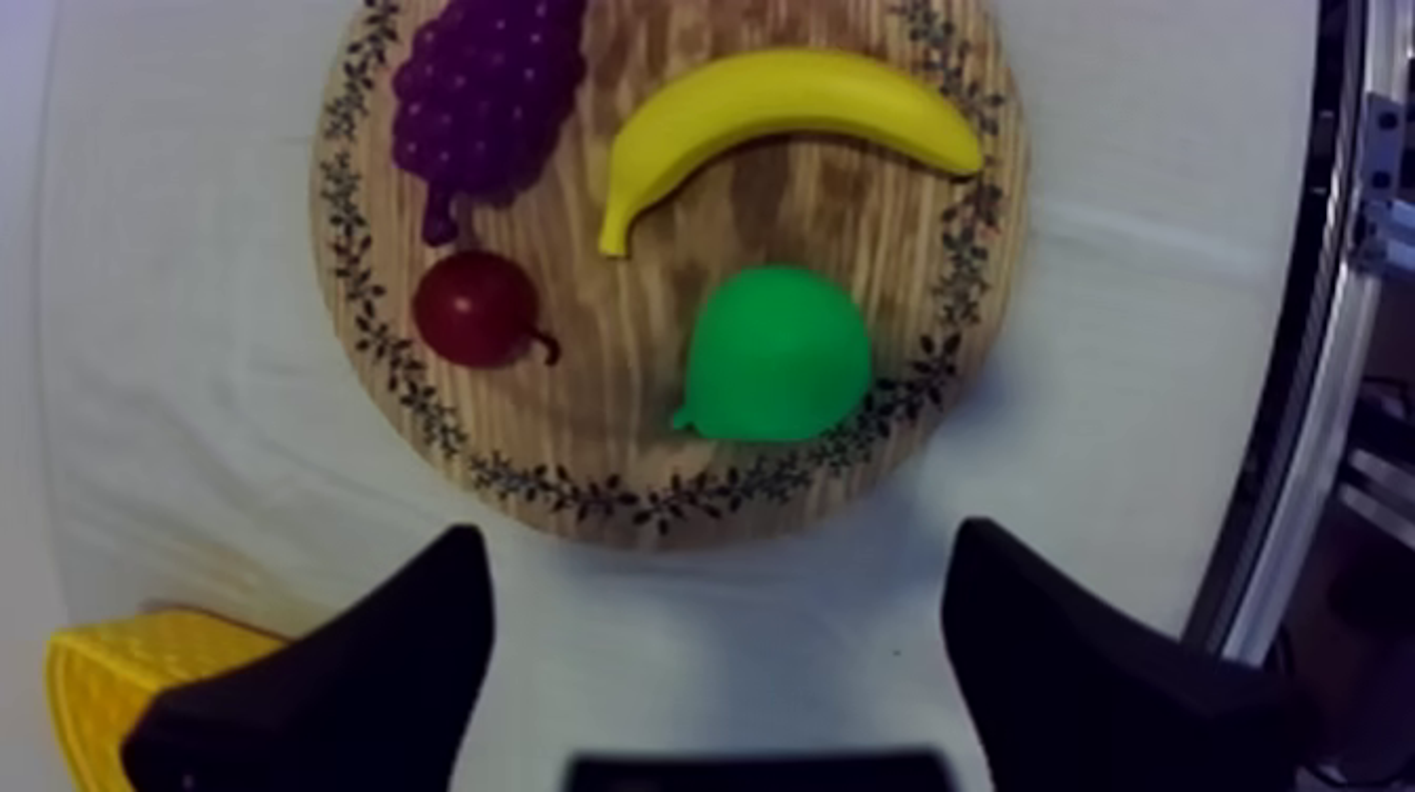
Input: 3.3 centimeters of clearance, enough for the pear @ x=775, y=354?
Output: no
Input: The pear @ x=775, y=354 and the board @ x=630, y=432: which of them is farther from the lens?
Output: the board
